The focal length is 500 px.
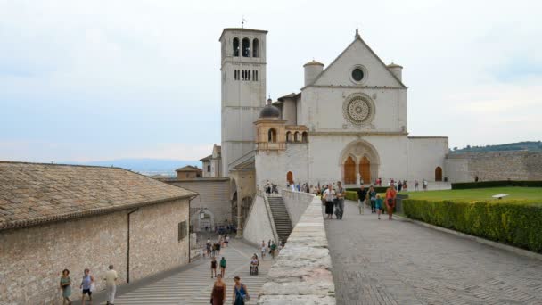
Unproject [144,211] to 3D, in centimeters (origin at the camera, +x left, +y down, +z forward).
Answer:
(570, 268, 2256)

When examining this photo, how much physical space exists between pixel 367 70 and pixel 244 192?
57.2ft

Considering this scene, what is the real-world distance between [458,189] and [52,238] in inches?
1273

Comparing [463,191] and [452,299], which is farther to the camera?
[463,191]

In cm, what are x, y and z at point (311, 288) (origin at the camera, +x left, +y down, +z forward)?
(-41, 138, 507)

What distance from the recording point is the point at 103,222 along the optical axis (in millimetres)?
18688

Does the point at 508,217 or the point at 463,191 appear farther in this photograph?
the point at 463,191

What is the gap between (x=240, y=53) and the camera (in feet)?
203

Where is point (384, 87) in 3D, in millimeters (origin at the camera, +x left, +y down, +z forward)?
(-11386, -6474, 50031)

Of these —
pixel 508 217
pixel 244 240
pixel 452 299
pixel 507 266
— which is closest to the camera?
pixel 452 299

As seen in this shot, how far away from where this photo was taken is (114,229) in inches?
766

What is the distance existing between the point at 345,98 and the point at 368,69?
3855mm

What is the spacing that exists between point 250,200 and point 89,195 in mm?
33623

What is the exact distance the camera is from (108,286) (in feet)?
52.6

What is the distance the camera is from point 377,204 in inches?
930

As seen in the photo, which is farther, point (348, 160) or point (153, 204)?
point (348, 160)

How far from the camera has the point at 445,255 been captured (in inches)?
460

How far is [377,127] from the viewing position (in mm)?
50062

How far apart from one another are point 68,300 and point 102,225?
378 centimetres

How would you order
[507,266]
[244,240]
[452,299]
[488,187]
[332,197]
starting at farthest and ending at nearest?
[244,240], [488,187], [332,197], [507,266], [452,299]

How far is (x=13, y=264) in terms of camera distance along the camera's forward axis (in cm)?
1320

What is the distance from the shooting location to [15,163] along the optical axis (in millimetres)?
18453

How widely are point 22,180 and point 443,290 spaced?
14.5m
